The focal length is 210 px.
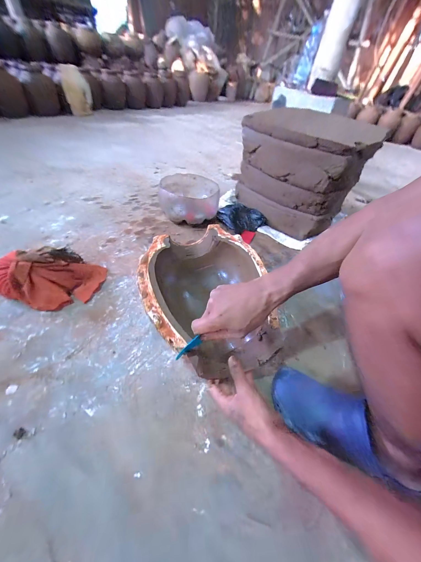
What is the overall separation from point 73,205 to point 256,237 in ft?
2.524

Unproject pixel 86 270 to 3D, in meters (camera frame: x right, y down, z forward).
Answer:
(-0.349, -0.029, 0.596)

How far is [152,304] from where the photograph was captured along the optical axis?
16.90 inches

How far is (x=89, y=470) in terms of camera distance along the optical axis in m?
0.345

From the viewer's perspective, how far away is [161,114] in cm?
227.4

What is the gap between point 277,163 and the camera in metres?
0.756

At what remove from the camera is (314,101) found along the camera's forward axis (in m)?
1.068

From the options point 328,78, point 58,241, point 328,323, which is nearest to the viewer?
point 328,323

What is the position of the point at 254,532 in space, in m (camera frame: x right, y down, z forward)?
(0.066, 0.379, 0.319)

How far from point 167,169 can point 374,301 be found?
4.558 ft

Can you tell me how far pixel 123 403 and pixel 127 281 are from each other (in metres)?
0.333

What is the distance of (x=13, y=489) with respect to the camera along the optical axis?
0.320m

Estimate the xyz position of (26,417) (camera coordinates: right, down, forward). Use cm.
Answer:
(-33.4, 24.7, 38.3)

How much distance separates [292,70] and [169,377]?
1658mm

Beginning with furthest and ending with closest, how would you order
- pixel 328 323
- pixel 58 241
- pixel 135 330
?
pixel 58 241
pixel 328 323
pixel 135 330

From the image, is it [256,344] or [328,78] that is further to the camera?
[328,78]

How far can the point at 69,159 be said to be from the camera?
1.395m

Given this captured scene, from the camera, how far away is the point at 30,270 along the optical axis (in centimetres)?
51.3

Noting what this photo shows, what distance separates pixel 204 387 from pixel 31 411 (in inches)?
12.75

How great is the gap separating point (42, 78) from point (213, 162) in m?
1.361

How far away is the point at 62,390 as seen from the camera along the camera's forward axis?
0.422 metres

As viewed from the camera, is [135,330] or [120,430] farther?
[135,330]
